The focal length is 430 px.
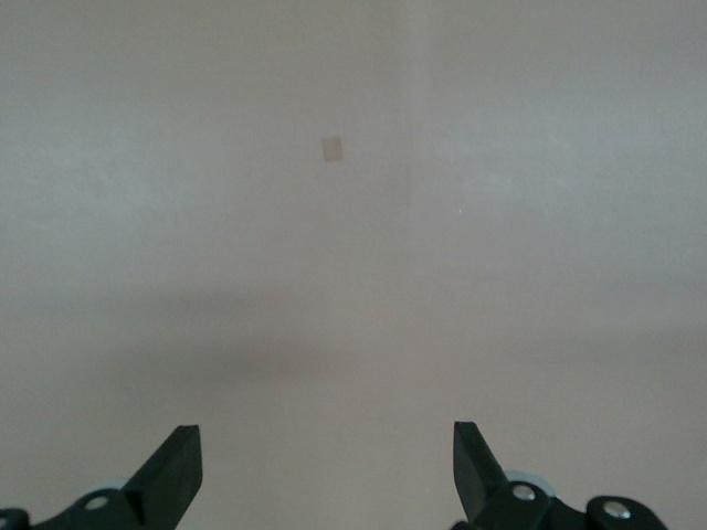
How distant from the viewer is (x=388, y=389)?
0.57 m

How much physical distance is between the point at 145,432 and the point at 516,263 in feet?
1.79

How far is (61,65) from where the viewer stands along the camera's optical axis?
0.53 metres

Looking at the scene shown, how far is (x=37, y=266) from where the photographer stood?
55.9 centimetres

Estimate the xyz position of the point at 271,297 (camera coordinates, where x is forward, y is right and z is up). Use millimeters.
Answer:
(557, -111, -36)

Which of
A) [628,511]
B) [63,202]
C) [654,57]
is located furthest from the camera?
[63,202]

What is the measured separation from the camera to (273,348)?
56.5 cm

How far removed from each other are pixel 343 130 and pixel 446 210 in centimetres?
16.2

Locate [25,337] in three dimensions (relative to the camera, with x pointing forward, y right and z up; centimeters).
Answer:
(57.1, -44.5, -9.1)

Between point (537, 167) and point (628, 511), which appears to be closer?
point (628, 511)

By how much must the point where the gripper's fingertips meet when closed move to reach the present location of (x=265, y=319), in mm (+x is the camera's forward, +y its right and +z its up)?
(396, -109, -3)

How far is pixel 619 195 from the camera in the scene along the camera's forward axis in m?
0.53

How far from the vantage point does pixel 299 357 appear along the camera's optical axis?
1.857ft

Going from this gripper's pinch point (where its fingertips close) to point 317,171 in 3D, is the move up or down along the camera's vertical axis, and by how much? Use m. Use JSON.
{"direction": "up", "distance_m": 0.185}

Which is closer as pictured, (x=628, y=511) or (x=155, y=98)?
(x=628, y=511)

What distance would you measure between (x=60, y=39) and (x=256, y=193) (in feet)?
1.00

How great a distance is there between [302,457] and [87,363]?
1.040 ft

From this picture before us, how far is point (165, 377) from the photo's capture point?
574 millimetres

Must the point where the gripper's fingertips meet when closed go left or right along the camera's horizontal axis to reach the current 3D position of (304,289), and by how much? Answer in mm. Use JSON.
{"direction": "left", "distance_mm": 58}

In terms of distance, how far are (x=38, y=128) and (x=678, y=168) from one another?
0.80 meters

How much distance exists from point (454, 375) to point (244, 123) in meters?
0.42

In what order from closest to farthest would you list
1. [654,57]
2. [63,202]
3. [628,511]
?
[628,511], [654,57], [63,202]

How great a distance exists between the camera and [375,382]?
22.34 inches

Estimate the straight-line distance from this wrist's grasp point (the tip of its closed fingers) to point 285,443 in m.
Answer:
0.46

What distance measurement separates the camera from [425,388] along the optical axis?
0.57m

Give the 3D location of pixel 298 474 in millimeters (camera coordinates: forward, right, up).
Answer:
(588, -80, -282)

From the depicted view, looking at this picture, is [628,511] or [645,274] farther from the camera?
[645,274]
